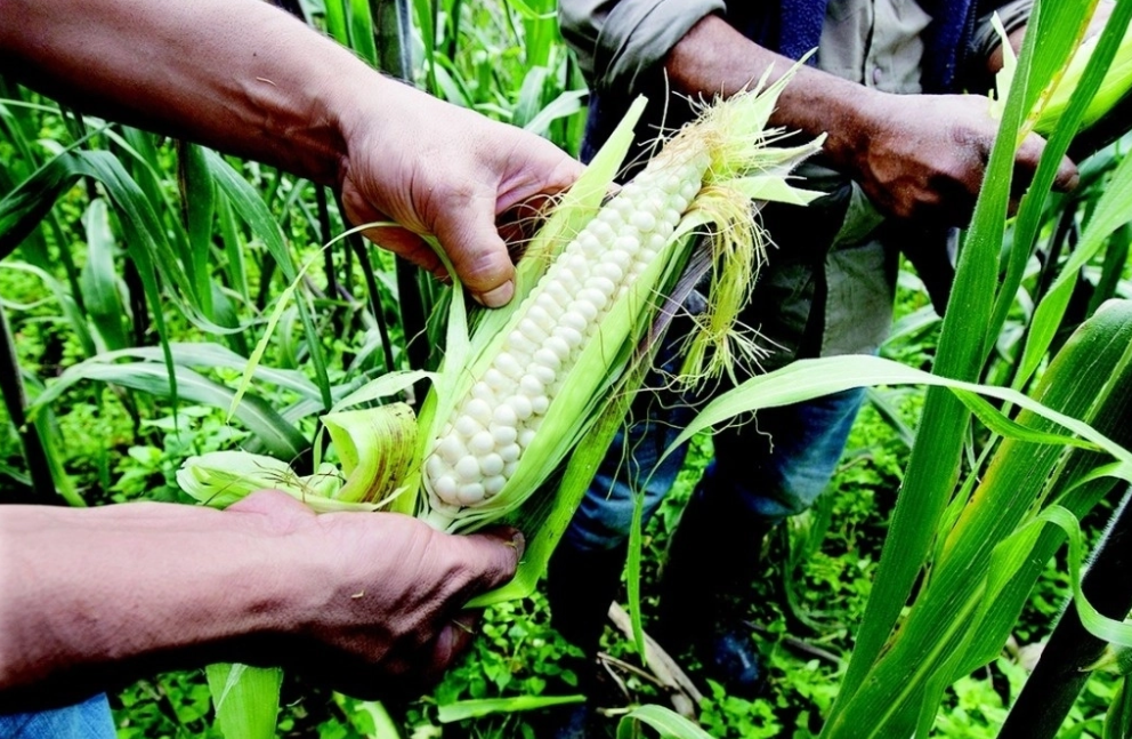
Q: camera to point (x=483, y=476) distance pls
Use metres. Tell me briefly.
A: Roughly 0.337 m from the viewpoint.
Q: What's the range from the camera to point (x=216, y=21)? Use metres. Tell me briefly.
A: 0.355 m or so.
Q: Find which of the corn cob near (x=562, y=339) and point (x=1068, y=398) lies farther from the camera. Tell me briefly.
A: The corn cob near (x=562, y=339) is the more distant one.
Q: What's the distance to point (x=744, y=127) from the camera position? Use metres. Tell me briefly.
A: It's about 0.395 m away.
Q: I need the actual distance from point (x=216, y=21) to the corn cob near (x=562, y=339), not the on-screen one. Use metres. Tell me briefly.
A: Looks like 0.185 m.
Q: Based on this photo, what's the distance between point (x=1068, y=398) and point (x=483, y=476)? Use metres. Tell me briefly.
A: Straight line: 0.194 m.
